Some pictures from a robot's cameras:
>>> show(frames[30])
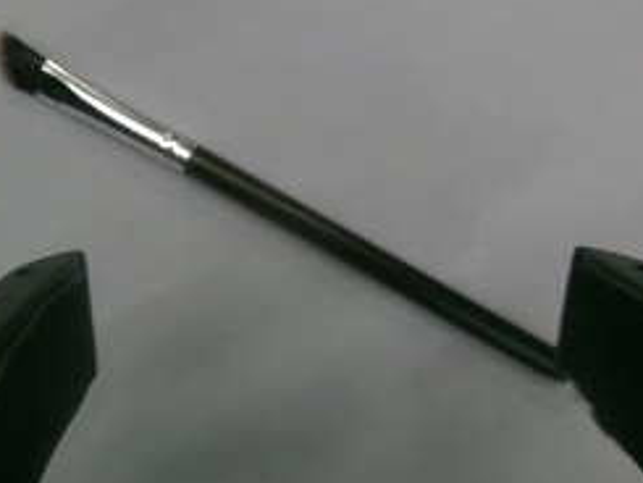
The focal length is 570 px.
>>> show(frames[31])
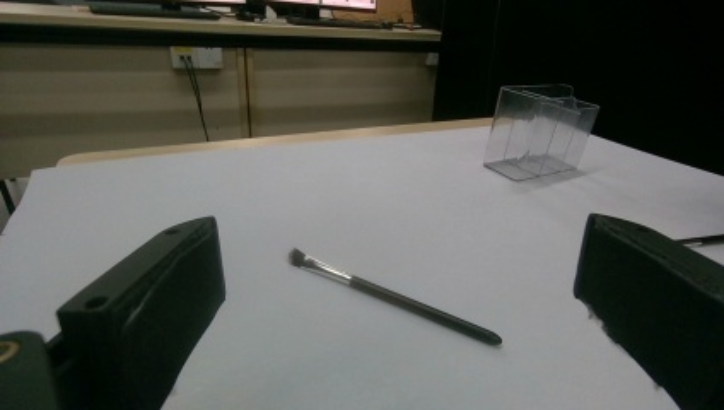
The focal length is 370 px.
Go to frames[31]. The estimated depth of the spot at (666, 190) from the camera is 0.454 metres.
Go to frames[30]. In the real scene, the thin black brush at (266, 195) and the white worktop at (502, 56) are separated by 0.071 metres, point to point.
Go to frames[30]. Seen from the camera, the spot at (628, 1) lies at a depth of 0.157 metres.
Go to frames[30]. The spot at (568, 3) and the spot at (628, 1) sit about 0.017 metres from each other.
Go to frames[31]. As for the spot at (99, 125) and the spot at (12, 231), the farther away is the spot at (99, 125).
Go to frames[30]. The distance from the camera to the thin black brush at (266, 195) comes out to 0.136 metres.
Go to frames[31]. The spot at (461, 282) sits 0.274 metres from the camera.
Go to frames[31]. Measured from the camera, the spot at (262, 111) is 1.561 metres away.
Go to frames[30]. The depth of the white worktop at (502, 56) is 0.150 metres.
